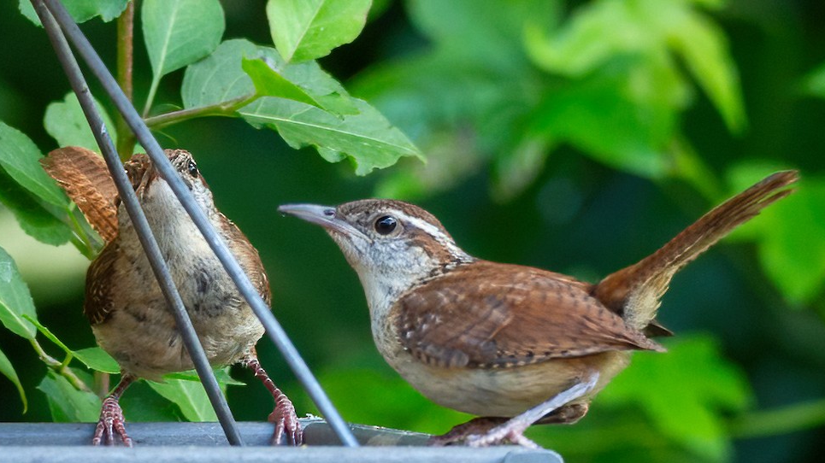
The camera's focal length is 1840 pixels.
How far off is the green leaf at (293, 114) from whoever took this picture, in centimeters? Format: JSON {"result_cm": 44.6}
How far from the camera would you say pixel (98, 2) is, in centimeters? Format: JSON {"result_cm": 43.0}
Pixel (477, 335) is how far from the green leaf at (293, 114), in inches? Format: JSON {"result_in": 2.8}
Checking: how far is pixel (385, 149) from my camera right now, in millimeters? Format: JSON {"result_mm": 444}
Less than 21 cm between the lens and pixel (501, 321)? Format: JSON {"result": false}
